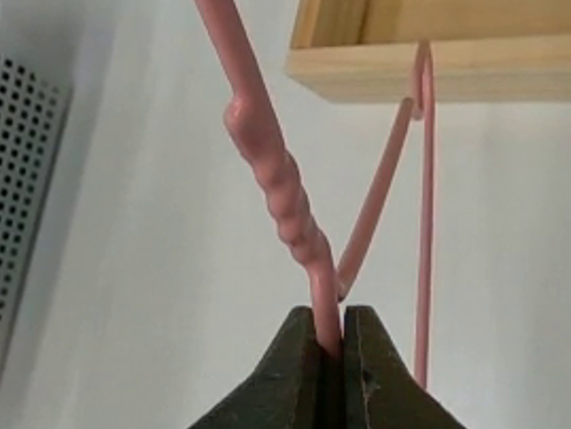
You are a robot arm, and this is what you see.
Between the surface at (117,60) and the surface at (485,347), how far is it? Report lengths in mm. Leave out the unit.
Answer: 404
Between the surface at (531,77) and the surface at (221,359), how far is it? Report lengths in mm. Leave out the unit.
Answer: 264
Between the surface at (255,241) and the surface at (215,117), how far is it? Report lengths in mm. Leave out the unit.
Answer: 106
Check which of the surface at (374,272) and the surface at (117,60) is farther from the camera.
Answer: surface at (117,60)
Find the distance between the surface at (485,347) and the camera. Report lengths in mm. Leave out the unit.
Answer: 428
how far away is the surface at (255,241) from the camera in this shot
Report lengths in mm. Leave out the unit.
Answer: 545
